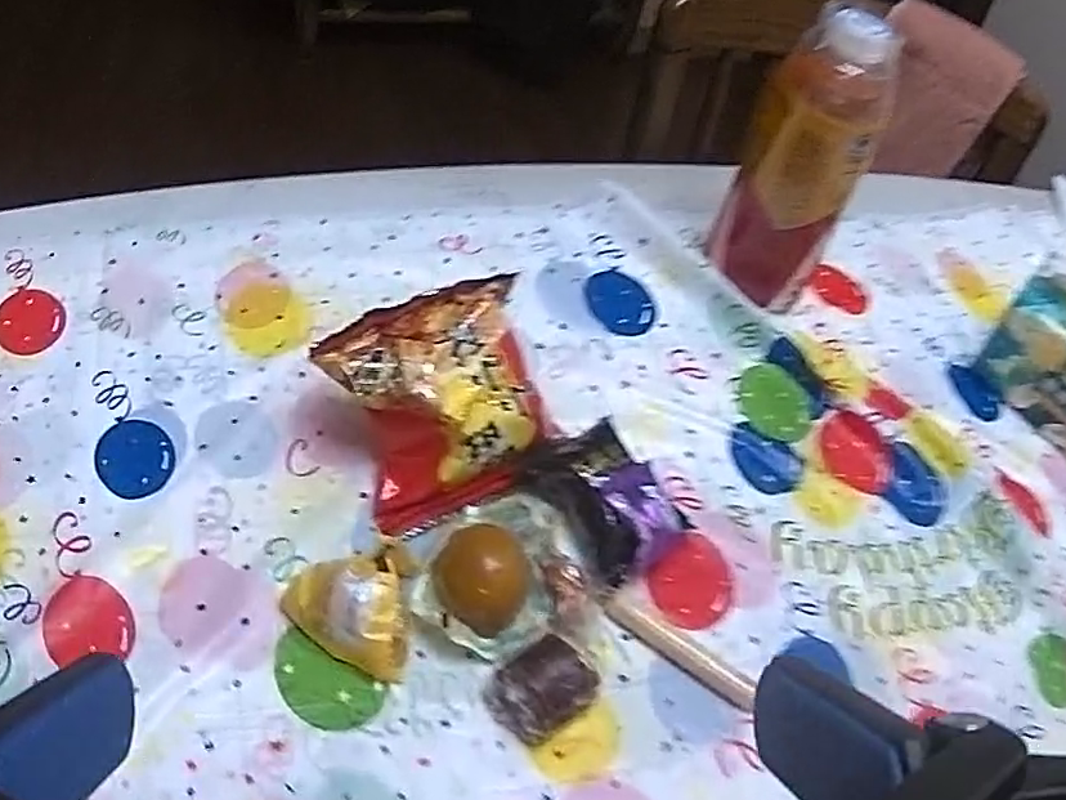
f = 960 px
- Is the dark brown candy too wide to fit between the fingers when they open to 2.4 centimeters? Reply YES or NO.
- YES
- Looking through the camera, how would the gold wrapper seen at (348, 607) have to move, left/right, up/down and forward/back, to end up at the purple wrapper seen at (626, 499)?
- 11.5 centimeters to the right, 3.8 centimeters up and 5.1 centimeters forward
- The orange drink bottle doesn't move. Which way, right or left, does the dark brown candy need to travel in the image to reach it?
- right
- quick one: in the image, would the purple wrapper seen at (626, 499) go down or up to get to the orange drink bottle?
- up
- vertically in the picture, does the dark brown candy go down or up to reach the purple wrapper seen at (626, 499)?
- up
